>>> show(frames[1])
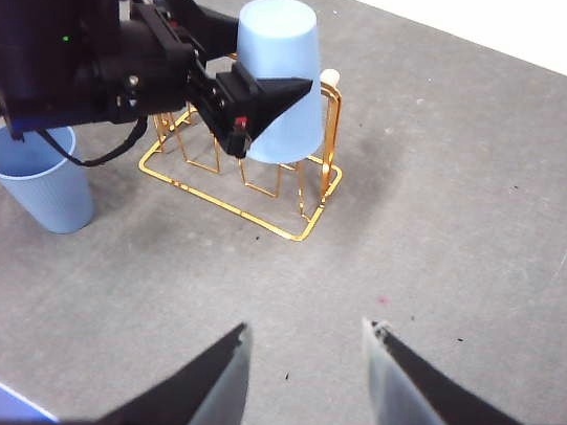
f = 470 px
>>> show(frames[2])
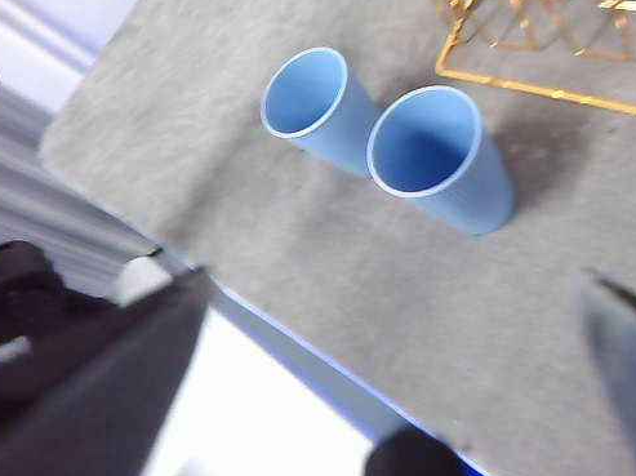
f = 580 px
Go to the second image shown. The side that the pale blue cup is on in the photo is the right.
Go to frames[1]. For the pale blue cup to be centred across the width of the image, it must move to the right.
